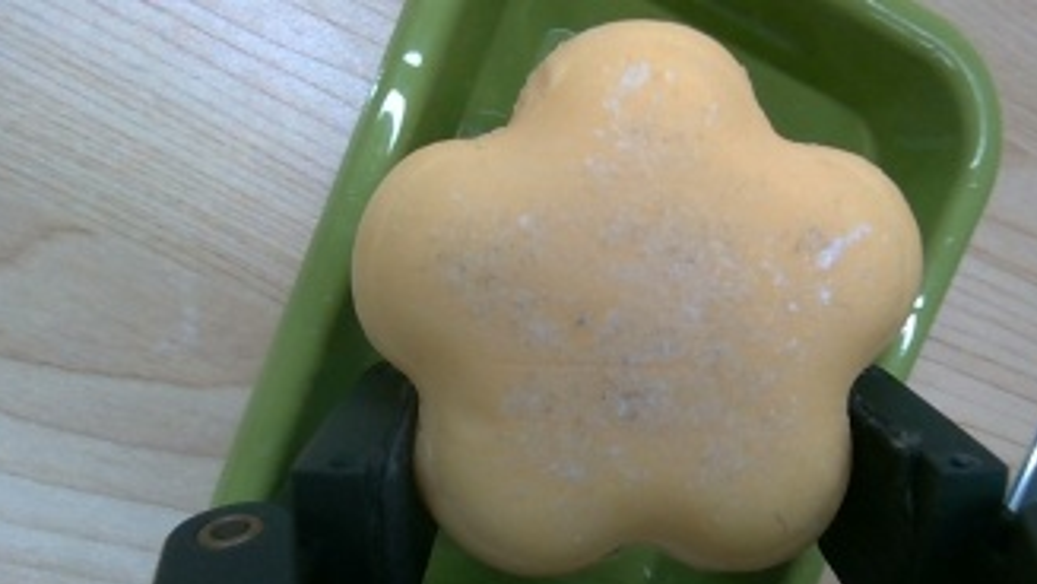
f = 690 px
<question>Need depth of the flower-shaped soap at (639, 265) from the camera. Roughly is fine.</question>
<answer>Roughly 70 mm</answer>
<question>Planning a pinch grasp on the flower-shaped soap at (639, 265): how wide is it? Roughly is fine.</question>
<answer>Roughly 60 mm</answer>
